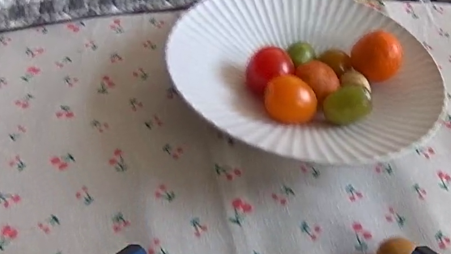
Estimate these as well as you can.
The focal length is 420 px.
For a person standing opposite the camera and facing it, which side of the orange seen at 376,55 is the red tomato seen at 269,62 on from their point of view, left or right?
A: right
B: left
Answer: A: right
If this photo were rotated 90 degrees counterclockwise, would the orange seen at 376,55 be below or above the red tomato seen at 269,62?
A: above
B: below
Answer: A: above
